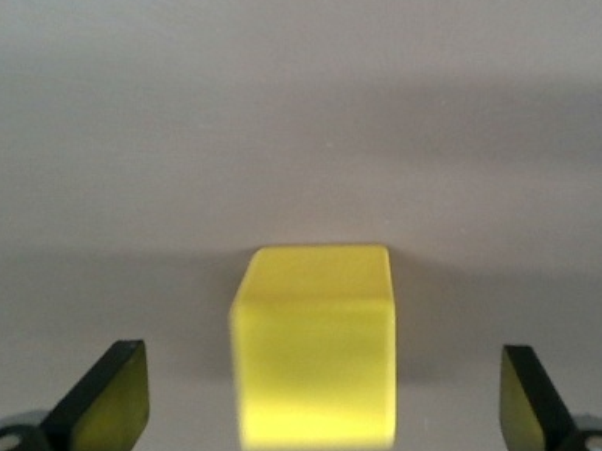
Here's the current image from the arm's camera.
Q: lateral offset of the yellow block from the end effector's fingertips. left by 0.007 m
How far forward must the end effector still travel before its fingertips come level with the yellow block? approx. 0.022 m
